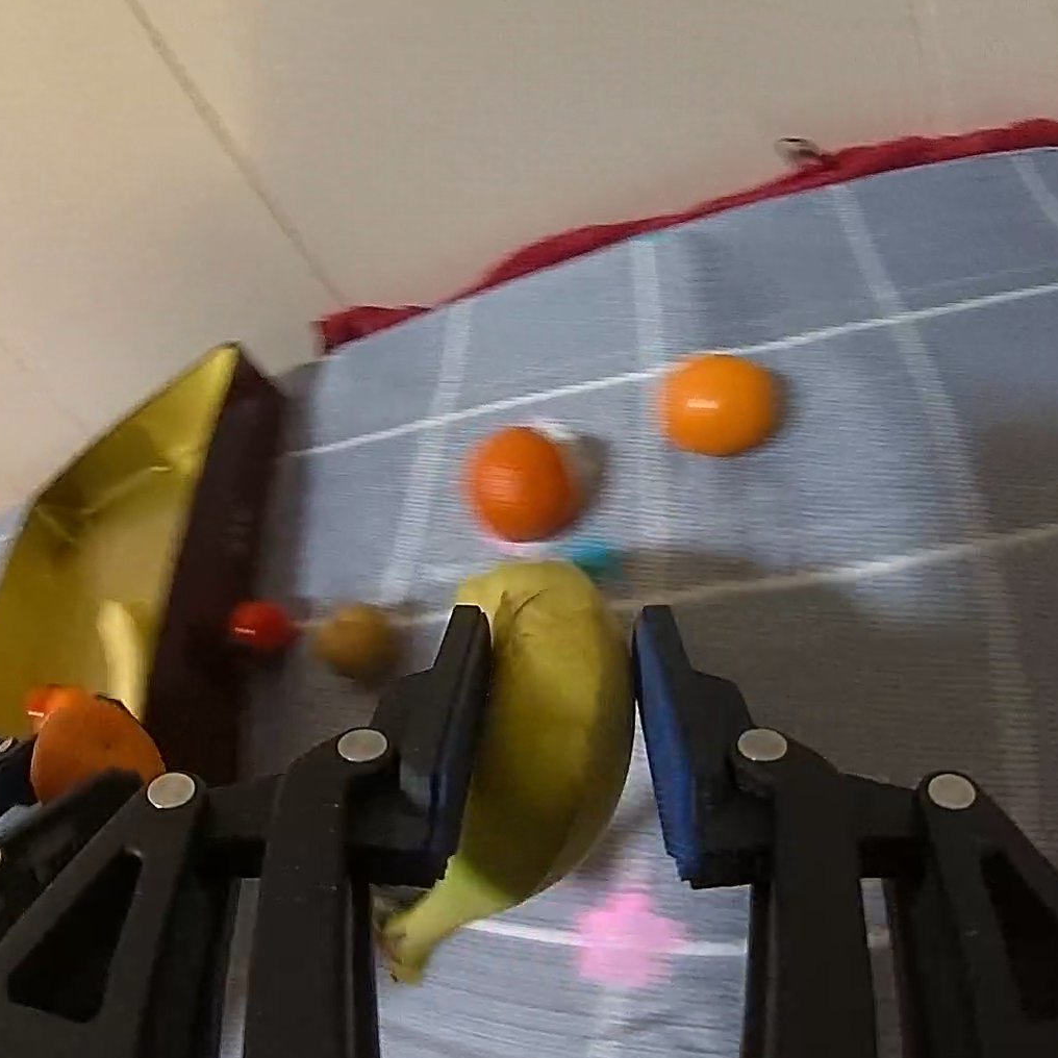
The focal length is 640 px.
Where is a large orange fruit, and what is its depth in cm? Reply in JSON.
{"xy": [523, 493], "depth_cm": 21.5}
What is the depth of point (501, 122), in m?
0.316
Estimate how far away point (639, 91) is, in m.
0.294
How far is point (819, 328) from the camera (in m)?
0.240
